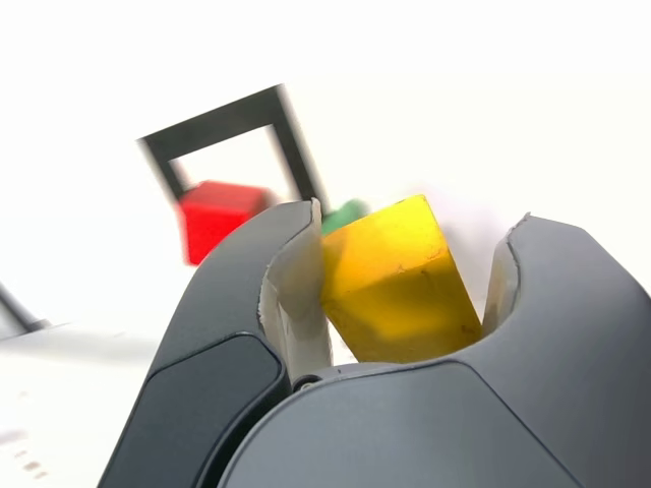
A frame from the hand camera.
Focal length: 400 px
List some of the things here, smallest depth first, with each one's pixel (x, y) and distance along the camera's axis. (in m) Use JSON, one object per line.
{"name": "red cube", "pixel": [213, 209], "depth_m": 0.212}
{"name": "black square frame", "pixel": [264, 108], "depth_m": 0.222}

